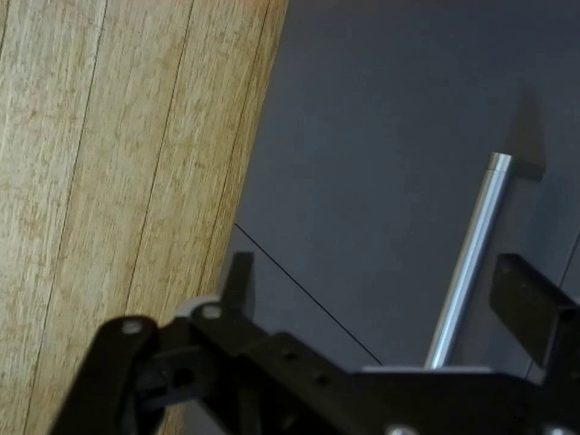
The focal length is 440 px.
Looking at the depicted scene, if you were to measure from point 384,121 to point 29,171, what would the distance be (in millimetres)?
631

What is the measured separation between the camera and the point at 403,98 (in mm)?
417

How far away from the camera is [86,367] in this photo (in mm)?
93

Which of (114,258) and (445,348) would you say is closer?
(445,348)

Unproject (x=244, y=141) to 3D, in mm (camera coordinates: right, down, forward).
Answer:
(-92, -152, 889)

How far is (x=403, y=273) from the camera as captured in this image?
37.4 centimetres

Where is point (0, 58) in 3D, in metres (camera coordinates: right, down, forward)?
(-0.464, -0.255, 0.709)

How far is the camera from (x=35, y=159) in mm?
762

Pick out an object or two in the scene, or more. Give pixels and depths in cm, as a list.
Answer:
- cabinet door [369,151]: 45.4 cm

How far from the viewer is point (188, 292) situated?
92.2cm

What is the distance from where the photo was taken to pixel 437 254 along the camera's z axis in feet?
1.127

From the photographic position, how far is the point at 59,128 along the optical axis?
0.764m

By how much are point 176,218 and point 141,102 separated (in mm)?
227

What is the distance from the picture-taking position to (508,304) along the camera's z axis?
0.486 feet

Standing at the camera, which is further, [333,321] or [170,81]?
[170,81]

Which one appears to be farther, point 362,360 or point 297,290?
point 297,290

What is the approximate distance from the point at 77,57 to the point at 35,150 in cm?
17.3

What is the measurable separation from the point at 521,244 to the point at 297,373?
0.243 meters
